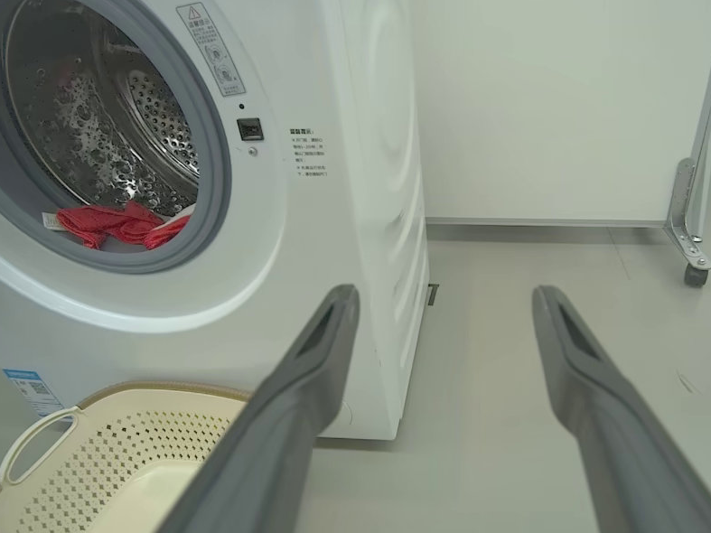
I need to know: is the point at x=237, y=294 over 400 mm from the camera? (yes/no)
Yes.
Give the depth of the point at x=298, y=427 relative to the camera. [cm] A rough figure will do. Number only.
8
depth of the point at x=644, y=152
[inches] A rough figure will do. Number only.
34
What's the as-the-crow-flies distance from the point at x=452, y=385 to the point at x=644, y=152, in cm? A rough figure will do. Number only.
65
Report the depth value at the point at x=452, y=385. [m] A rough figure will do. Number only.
0.72
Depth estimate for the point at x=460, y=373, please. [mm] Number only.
736
